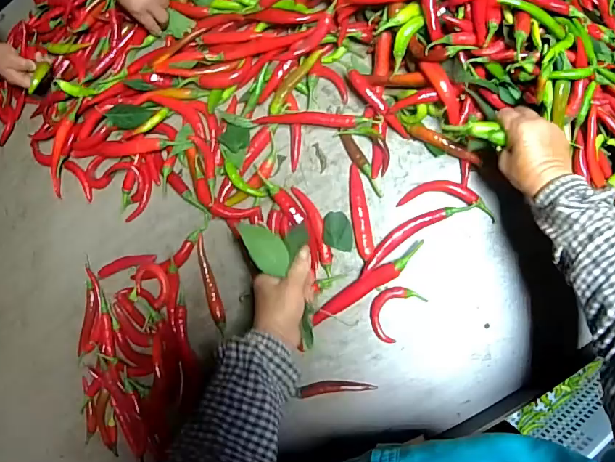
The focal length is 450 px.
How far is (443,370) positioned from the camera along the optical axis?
0.559m

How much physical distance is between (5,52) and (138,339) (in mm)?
511

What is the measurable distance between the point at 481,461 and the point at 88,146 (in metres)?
0.694

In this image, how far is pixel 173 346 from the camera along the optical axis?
597 mm

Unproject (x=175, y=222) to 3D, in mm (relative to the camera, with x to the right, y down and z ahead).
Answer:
(-197, -11, 648)

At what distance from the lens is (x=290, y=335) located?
1.551 feet

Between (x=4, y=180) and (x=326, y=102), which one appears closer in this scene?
(x=326, y=102)

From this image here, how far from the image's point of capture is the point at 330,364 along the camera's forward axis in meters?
0.586

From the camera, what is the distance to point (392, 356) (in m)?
0.573

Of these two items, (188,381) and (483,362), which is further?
(188,381)

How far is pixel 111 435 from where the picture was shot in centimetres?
62.0

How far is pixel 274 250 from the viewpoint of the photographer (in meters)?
0.496

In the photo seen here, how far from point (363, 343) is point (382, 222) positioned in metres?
0.163

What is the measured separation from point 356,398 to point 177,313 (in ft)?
0.904

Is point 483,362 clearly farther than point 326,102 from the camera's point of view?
No

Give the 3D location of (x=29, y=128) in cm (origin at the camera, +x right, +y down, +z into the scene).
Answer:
(-53.7, -18.6, 72.1)

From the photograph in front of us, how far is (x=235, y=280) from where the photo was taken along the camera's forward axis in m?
0.622

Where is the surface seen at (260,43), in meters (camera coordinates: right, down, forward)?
(-0.071, -0.269, 0.605)

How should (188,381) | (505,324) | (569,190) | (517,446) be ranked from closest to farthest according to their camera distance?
1. (517,446)
2. (569,190)
3. (505,324)
4. (188,381)

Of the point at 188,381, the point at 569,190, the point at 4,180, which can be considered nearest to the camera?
the point at 569,190

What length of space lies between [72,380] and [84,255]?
0.692 ft

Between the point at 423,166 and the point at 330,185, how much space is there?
0.128 meters

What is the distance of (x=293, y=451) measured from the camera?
22.65 inches
